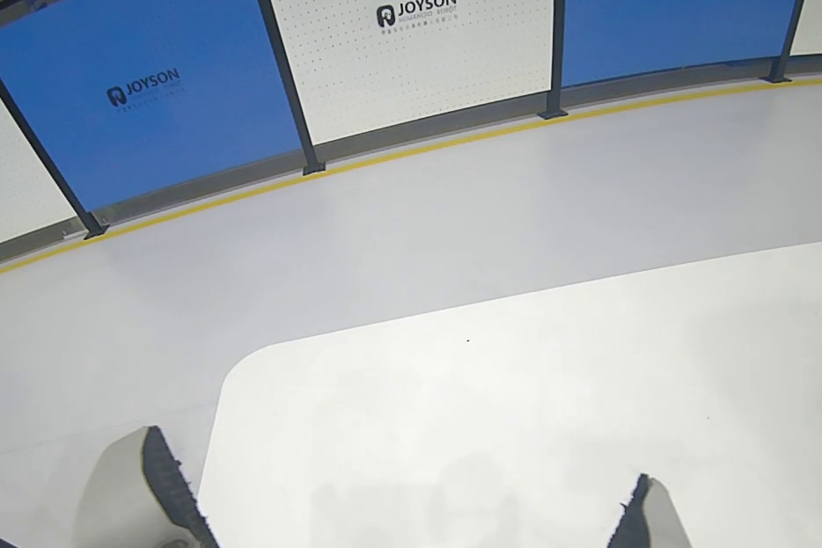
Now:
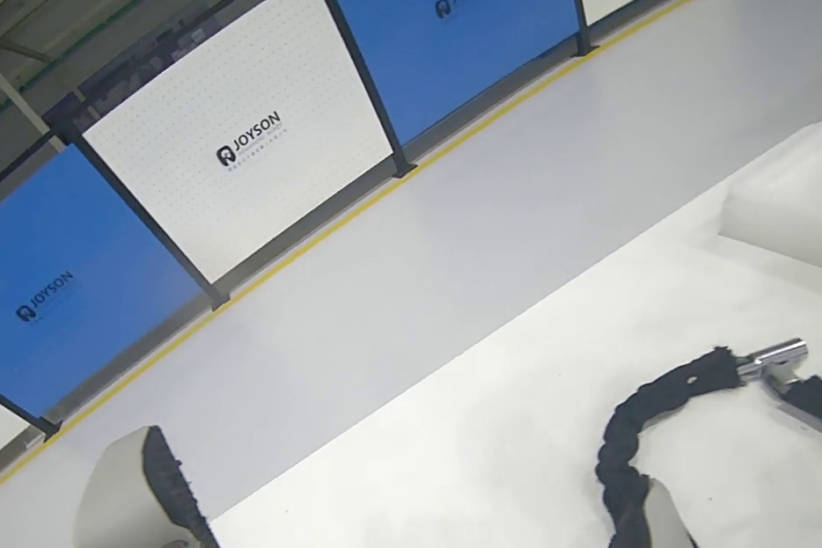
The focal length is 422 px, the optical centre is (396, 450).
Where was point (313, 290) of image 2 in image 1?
[417, 195]
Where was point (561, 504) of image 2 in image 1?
[820, 425]
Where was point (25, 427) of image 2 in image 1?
[71, 216]
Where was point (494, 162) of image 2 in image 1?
[648, 143]
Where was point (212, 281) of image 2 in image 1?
[315, 143]
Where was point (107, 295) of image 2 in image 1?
[204, 113]
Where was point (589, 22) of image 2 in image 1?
[792, 52]
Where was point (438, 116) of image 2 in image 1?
[611, 73]
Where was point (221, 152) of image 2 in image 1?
[382, 10]
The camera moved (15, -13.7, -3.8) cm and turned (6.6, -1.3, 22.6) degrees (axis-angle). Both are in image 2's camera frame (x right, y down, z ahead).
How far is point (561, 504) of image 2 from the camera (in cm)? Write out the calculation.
In image 1: (820, 425)
Lens distortion: too large to triangulate
Estimated depth ~ 30.7 cm
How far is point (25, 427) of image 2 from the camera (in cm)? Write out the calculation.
In image 1: (71, 216)
Lens distortion: too large to triangulate
Estimated depth ~ 286.2 cm
